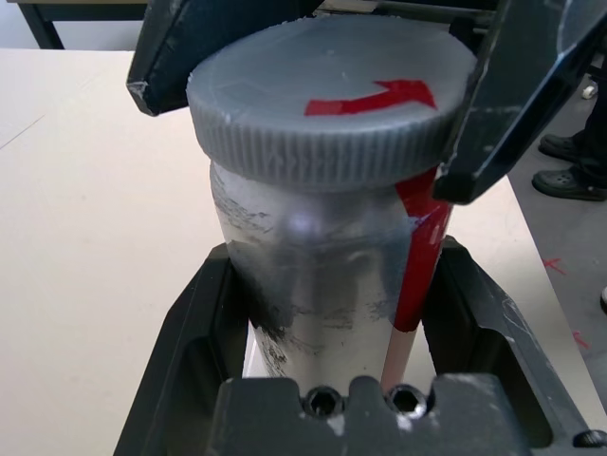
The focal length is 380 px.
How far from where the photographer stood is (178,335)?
8.7 centimetres

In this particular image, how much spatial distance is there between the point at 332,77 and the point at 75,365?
257 mm

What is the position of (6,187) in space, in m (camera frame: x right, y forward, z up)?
(-0.299, 0.367, 0.042)

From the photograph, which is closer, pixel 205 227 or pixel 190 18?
pixel 190 18

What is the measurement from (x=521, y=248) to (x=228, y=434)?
328 millimetres

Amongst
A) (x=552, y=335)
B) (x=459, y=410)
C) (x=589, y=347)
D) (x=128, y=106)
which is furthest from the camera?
(x=589, y=347)

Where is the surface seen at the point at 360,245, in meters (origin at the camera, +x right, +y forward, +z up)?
(0.012, 0.079, -0.003)

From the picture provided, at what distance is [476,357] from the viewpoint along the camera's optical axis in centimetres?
8.8

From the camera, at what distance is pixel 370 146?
6.2 centimetres

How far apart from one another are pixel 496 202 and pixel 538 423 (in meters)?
0.341

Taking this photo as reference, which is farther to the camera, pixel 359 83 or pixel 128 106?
pixel 128 106

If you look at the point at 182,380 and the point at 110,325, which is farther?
the point at 110,325

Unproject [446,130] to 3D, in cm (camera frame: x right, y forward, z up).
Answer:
(2.4, 6.5, 1.7)

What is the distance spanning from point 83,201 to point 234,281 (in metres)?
0.319

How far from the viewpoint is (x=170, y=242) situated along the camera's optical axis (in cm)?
32.6

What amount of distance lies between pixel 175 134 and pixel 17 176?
0.171 m

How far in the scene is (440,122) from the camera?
2.50 inches

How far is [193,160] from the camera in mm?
422

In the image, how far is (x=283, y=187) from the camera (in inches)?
2.87

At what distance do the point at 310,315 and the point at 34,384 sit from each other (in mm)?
231

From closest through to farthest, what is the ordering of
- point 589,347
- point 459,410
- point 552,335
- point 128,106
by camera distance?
1. point 459,410
2. point 552,335
3. point 128,106
4. point 589,347

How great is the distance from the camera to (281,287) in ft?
0.301

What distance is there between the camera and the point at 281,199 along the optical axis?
7.5cm
